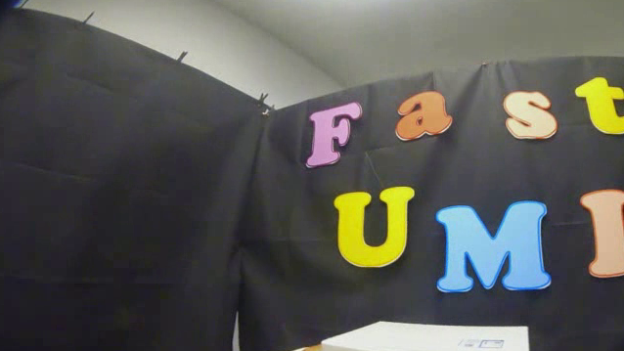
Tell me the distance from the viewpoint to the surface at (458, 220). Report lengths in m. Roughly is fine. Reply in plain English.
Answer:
From the viewpoint of this photo, the surface at (458, 220) is 0.91 m away.
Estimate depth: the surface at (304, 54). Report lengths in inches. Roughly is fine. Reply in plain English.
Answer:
The depth of the surface at (304, 54) is 111 in.
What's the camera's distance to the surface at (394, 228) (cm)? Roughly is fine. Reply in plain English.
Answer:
Along the camera's viewing axis, the surface at (394, 228) is 103 cm out.
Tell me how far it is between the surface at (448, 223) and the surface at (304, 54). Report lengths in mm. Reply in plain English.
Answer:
Measured in 3D, the distance from the surface at (448, 223) to the surface at (304, 54) is 2465 mm.
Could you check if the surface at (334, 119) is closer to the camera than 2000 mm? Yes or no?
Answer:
Yes
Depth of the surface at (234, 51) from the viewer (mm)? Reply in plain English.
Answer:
The surface at (234, 51) appears at a camera distance of 2200 mm.
